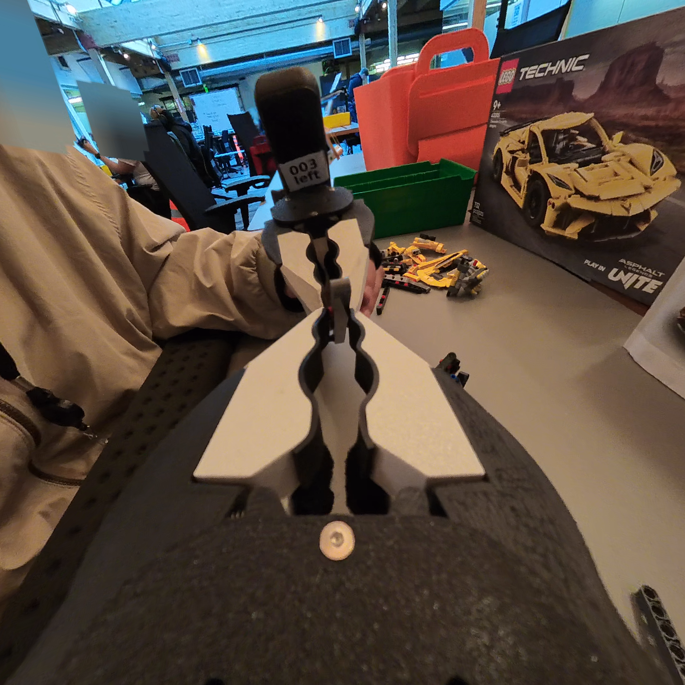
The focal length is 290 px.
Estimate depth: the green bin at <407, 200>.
583 mm.

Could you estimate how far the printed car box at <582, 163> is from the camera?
378 mm.

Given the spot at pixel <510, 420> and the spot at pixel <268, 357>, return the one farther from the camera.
The spot at pixel <510, 420>.

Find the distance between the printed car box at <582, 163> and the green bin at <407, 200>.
280 mm.

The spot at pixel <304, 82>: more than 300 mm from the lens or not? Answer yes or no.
No.

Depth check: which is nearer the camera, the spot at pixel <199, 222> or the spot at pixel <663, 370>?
The spot at pixel <663, 370>.

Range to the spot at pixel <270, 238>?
230 mm.

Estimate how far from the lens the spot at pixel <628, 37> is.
306 mm.

